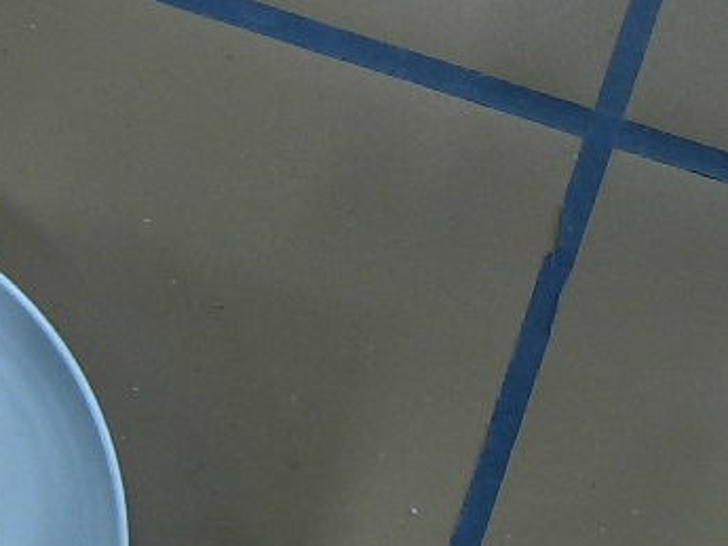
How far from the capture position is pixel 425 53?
0.326 metres

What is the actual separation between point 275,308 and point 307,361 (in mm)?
20

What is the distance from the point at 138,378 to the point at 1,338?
4.5 centimetres

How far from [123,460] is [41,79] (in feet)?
0.428

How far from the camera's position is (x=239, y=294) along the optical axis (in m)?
0.327

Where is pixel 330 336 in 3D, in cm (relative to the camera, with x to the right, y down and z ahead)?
(-1.1, 2.1, 32.5)

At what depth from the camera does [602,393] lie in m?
0.319

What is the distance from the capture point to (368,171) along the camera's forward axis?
12.82 inches

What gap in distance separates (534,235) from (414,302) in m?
0.046

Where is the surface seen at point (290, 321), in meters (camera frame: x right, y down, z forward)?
(-0.024, 0.016, 0.326)

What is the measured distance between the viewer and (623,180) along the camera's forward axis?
12.62 inches

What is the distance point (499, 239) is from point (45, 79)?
16.0 cm

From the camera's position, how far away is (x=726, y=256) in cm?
31.8

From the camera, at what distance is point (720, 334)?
1.041 ft

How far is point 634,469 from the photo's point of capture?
318 mm

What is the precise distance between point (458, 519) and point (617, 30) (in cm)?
17.1

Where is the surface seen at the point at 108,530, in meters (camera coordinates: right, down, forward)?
(-0.080, 0.081, 0.310)

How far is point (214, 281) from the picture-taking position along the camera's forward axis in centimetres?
32.8
